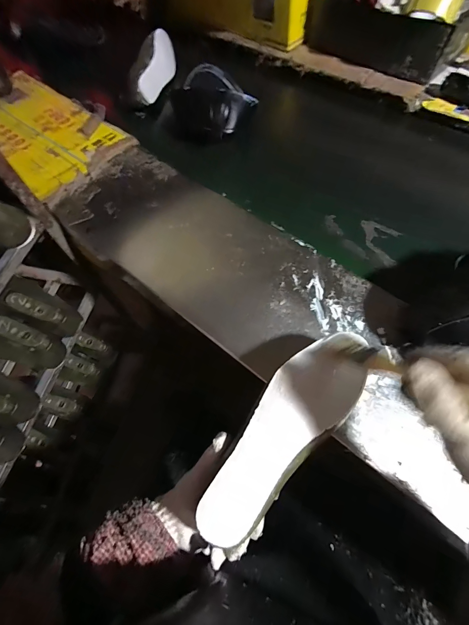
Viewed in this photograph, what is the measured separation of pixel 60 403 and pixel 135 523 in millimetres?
512

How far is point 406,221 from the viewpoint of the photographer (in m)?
0.702

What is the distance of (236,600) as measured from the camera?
0.831 feet

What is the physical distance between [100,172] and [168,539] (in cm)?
60.3

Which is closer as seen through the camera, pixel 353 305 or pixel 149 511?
pixel 149 511

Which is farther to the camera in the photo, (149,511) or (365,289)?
(365,289)

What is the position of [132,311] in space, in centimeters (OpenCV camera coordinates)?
(-36.3, -0.3, 108.2)

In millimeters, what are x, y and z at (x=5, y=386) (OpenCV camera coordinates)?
(-394, 127, 522)

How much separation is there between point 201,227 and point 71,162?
1.027ft

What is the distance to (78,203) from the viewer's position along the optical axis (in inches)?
21.34

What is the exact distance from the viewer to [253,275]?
0.461 m

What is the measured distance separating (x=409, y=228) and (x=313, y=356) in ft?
1.811

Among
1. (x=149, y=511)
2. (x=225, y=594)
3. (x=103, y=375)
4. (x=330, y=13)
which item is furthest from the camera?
(x=103, y=375)

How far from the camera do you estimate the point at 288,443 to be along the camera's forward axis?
29.9 centimetres

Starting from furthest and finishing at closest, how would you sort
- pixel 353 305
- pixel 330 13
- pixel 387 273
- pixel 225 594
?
1. pixel 330 13
2. pixel 387 273
3. pixel 353 305
4. pixel 225 594

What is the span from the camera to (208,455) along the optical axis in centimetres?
31.9

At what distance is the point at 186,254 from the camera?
47.2 centimetres

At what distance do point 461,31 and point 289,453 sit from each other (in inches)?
34.22

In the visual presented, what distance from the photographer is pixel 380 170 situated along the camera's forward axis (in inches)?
28.31

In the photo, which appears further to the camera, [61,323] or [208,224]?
[61,323]

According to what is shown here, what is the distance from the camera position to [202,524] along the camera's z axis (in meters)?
0.279

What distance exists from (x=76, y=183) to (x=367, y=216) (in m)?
0.642

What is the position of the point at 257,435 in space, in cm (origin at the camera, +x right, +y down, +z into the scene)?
(2.3, 12.3, 30.3)
